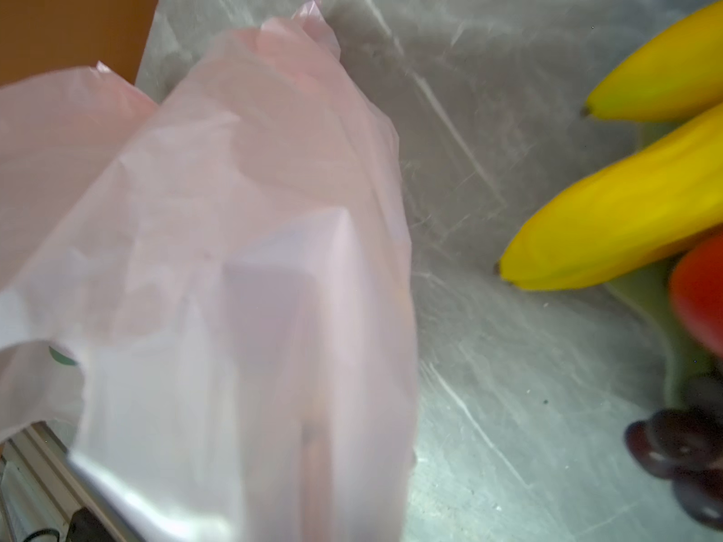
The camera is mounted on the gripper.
The camera's distance to the spot at pixel 437,296 comes out to 23.0 centimeters.
The camera's distance to the spot at pixel 458,373 comes out to 22.0 centimeters.
The camera's distance to the spot at pixel 494,460 comes out to 20.9 centimeters.
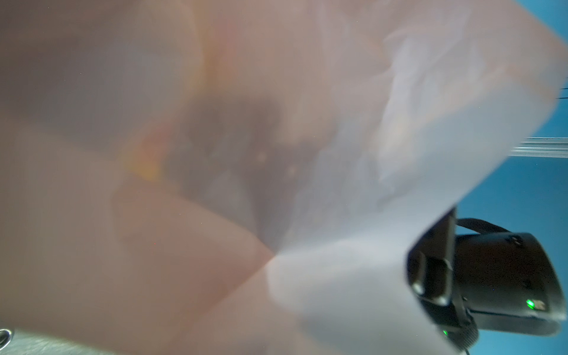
The camera's distance to the spot at pixel 502,203 comes out to 63.0 centimeters.
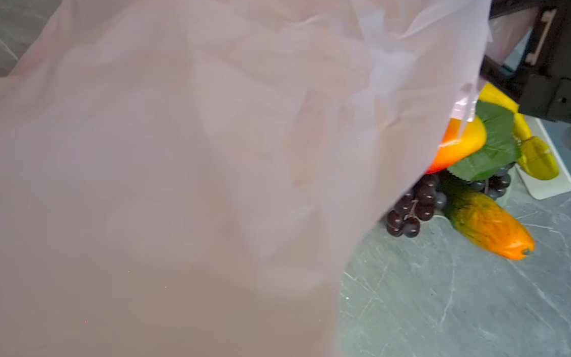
The camera's distance to the spot at pixel 468,241 comes out to 44.8 centimeters.
